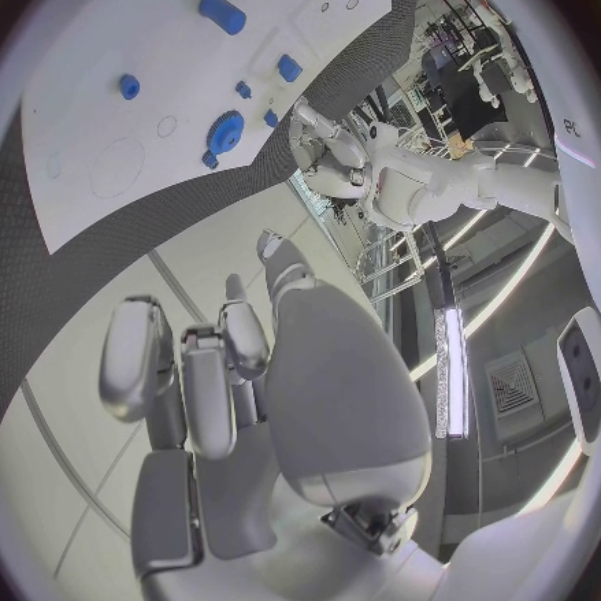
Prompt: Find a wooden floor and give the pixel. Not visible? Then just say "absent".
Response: absent

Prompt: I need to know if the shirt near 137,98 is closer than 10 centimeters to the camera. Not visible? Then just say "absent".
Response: absent

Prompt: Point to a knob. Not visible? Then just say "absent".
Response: 225,132

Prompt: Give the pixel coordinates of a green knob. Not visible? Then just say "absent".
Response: absent

